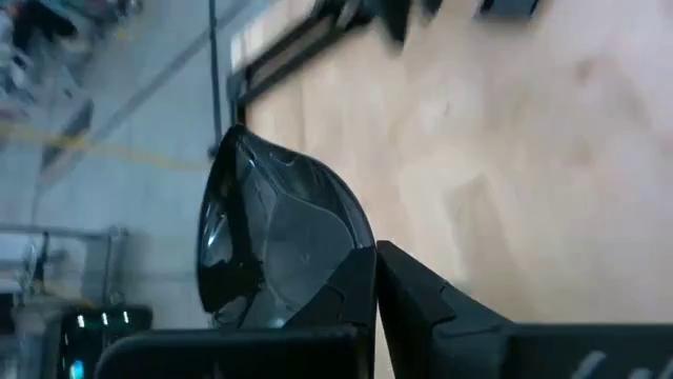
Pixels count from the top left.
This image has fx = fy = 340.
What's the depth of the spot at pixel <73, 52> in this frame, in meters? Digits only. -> 3.857
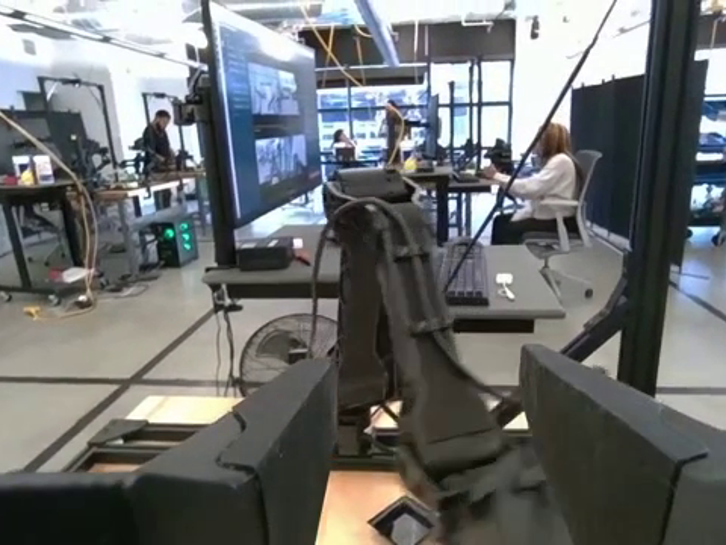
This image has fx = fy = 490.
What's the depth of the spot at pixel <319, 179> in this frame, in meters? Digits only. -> 1.570
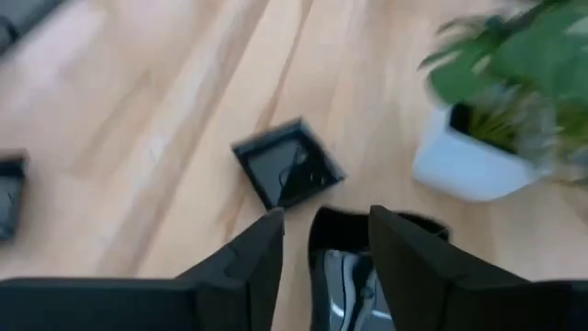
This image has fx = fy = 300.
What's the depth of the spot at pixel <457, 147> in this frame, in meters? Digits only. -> 0.180
